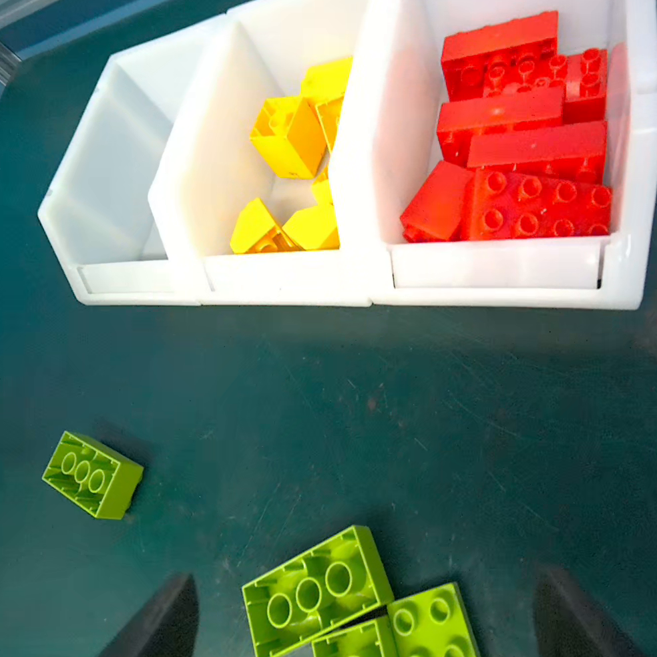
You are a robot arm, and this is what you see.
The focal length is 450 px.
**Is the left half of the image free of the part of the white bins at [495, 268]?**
Yes.

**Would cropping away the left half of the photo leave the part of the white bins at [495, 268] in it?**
Yes.

